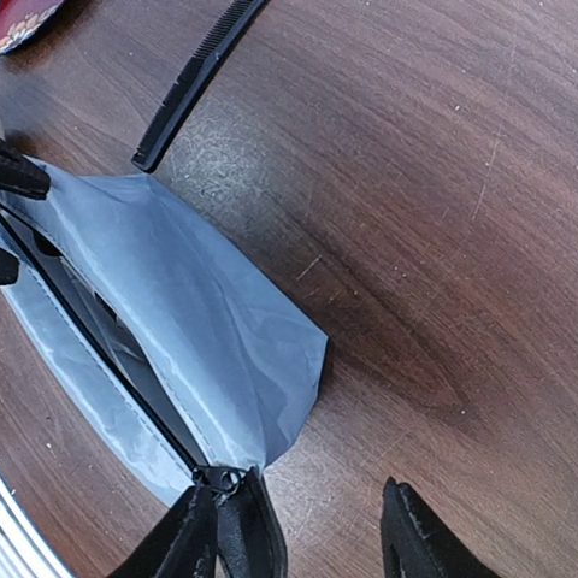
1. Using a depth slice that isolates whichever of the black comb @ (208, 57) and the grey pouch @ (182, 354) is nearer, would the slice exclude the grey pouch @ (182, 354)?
No.
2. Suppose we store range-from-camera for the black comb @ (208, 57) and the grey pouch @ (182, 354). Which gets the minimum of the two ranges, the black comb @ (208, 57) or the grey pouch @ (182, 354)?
The grey pouch.
